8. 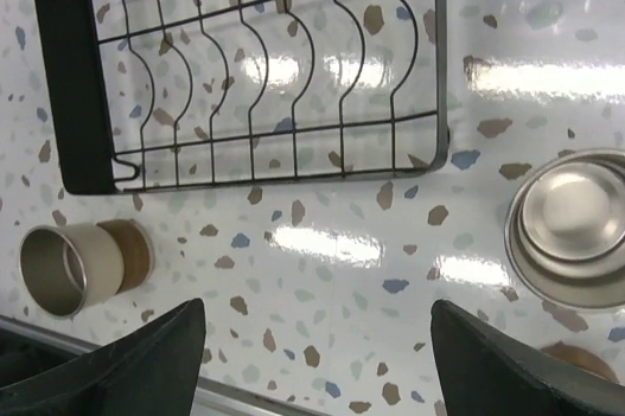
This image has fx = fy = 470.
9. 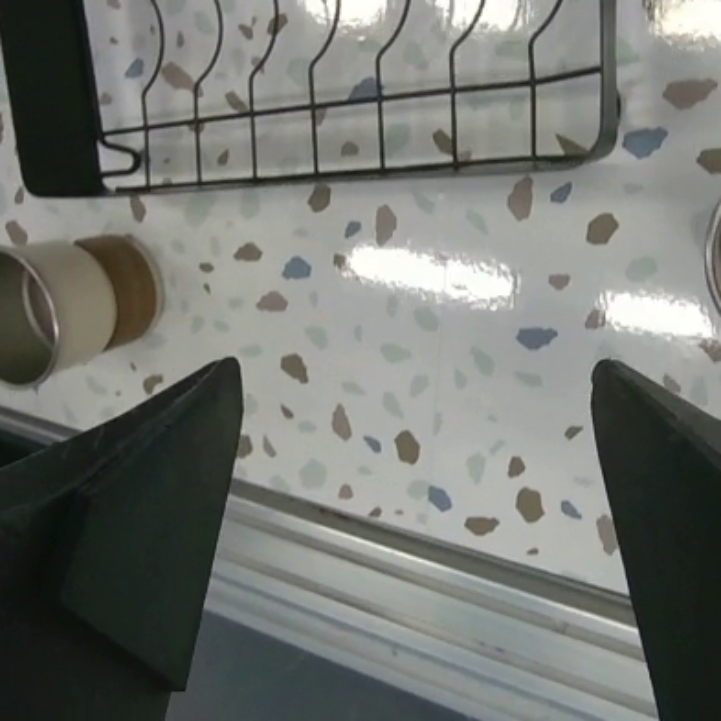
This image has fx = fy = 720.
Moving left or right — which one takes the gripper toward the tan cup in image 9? left
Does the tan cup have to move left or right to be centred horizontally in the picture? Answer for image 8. right
